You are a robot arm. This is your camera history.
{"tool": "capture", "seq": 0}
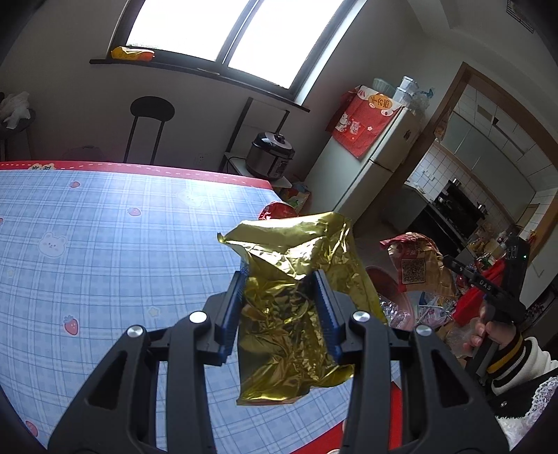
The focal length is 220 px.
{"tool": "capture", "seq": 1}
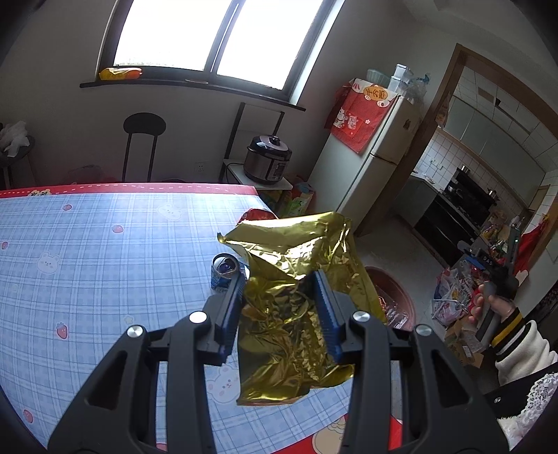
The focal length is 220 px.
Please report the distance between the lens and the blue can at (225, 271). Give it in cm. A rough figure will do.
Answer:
37
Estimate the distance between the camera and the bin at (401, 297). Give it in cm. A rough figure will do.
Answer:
60
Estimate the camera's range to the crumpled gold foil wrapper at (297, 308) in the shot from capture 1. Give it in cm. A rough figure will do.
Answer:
11
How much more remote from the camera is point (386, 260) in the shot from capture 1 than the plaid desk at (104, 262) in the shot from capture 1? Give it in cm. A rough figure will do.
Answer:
174
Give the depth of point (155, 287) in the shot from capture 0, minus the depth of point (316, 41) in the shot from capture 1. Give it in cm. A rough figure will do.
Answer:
-92
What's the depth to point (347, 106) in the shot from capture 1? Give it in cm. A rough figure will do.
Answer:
146
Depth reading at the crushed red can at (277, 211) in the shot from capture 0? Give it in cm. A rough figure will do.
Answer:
51
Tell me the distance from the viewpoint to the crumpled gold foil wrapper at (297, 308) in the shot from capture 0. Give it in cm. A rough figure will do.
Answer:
11
